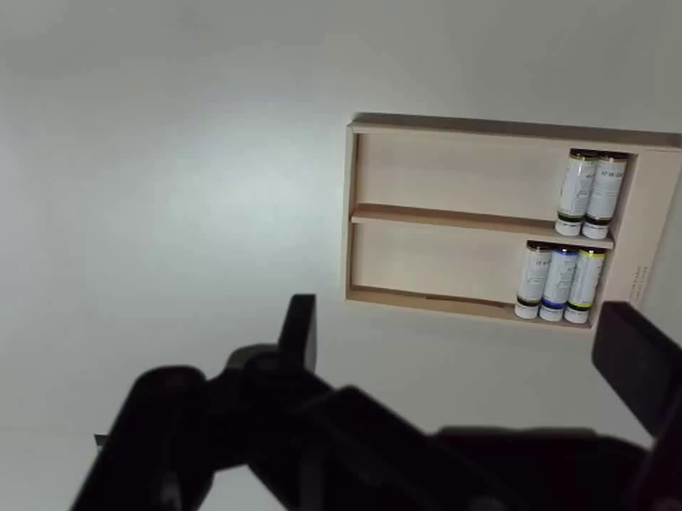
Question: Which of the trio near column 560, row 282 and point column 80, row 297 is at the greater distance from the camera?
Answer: Point column 80, row 297.

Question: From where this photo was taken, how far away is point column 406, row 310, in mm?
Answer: 536mm.

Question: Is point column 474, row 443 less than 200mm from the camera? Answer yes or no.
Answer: Yes.

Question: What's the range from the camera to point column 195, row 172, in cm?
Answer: 53.1cm.

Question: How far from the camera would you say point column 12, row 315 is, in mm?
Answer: 642mm.

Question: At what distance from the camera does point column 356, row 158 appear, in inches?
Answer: 19.5in.

